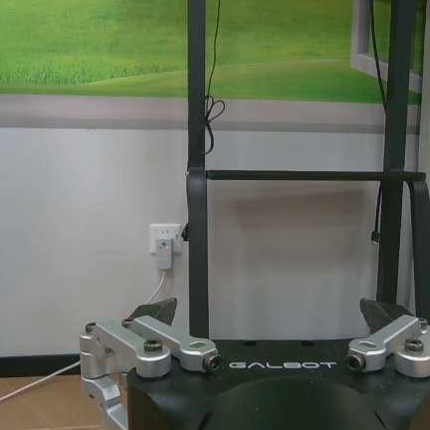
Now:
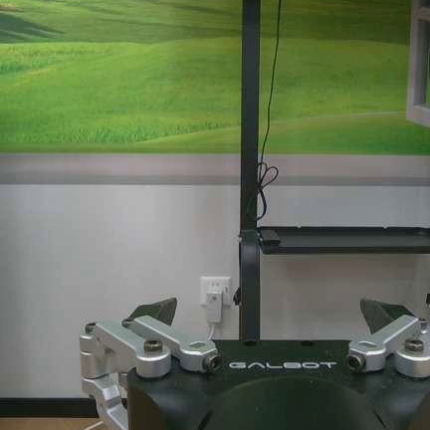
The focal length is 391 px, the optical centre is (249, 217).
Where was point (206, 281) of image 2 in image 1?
[155, 228]
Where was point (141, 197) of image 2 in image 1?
[86, 142]
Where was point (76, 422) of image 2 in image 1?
[19, 381]
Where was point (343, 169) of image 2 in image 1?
[291, 115]
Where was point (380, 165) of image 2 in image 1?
[326, 112]
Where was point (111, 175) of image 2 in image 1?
[54, 118]
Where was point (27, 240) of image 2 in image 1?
out of view
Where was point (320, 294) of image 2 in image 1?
[270, 240]
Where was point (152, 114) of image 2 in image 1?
[97, 55]
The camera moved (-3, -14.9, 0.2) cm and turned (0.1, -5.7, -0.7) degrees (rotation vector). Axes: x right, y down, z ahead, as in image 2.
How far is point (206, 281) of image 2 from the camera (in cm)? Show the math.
Match in image 1: (155, 228)
Lens distortion: small
Corrected for the turn = (155, 228) rotated by (-0.1, 5.7, 0.7) degrees = (195, 228)
Shift in y = 228 - 281 = -53 px
Pixels from centre = 228 - 217 = 11 px
Depth = (focal length * move down - pixels from centre * move ahead) / shift = (391 * (-14.9) - 11 * 0.2) / (-53) = (-5825.9 - 2.2) / (-53) = -5828.1 / (-53) = 110.0 cm
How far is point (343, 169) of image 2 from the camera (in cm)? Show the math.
Match in image 1: (291, 115)
Lens distortion: small
Corrected for the turn = (291, 115) rotated by (-0.1, 5.7, 0.7) degrees = (332, 115)
Shift in y = 115 - 169 = -54 px
Pixels from centre = 115 - 217 = -102 px
Depth = (focal length * move down - pixels from centre * move ahead) / shift = (391 * (-14.9) - (-102) * 0.2) / (-54) = (-5825.9 - (-20.4)) / (-54) = -5805.5 / (-54) = 107.5 cm
